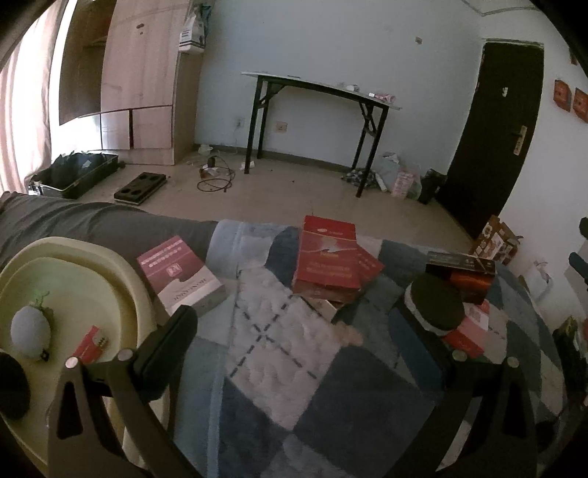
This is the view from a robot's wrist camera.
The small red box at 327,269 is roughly 2.2 in across.
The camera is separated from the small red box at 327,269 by 7.8 in.
